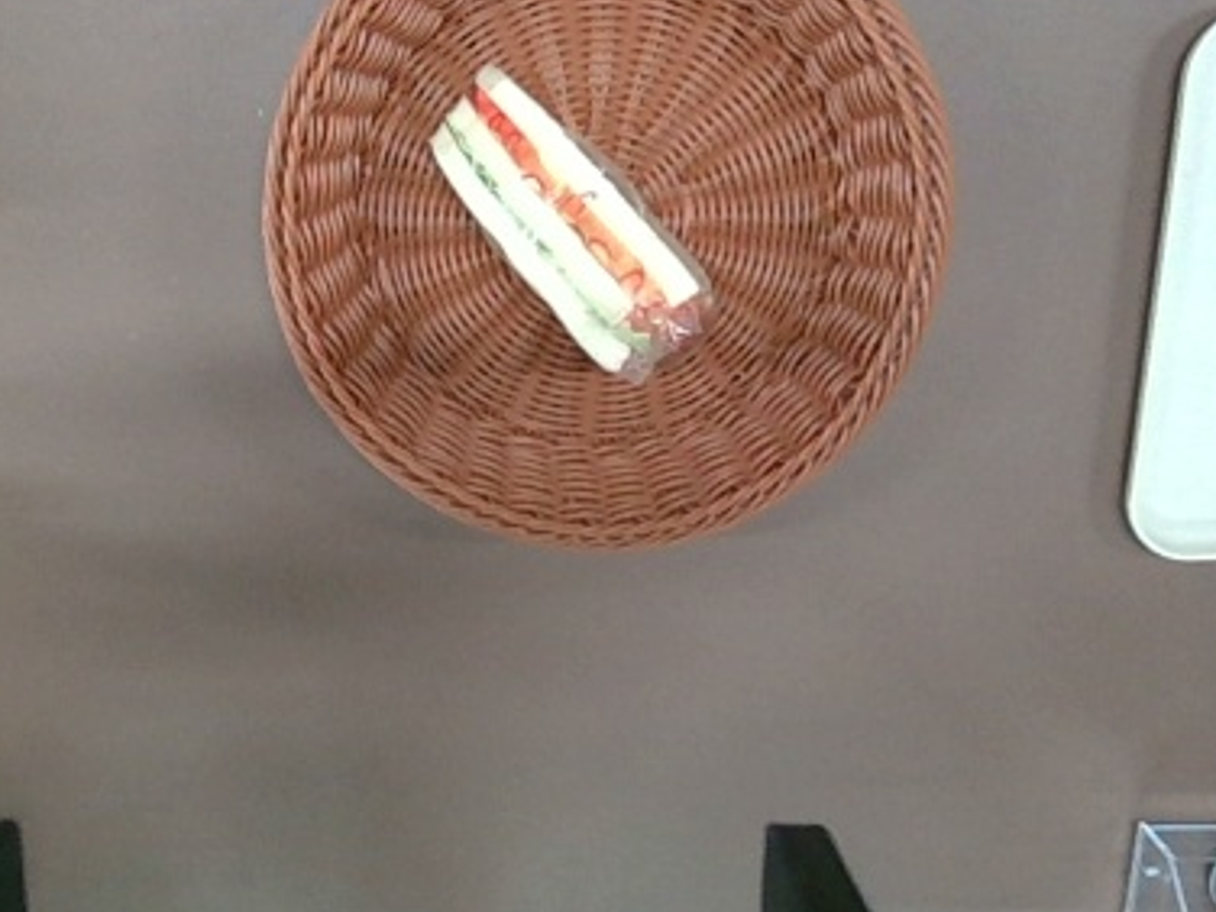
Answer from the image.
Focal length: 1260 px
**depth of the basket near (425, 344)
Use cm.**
59.5 centimeters

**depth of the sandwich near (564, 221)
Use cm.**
49.9 centimeters

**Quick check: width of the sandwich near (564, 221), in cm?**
5.2 centimeters

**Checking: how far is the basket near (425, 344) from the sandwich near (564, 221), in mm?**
121 millimeters

